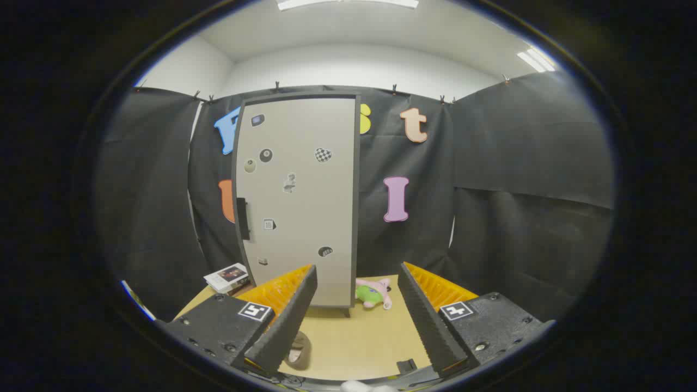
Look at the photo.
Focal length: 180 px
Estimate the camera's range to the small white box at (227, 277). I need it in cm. 60.9 cm.
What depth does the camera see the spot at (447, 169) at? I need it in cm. 108.4 cm.
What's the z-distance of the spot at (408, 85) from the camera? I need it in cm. 105.1 cm.
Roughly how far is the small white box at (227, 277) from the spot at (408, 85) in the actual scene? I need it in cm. 182.2 cm.
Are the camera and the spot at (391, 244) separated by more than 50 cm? Yes.
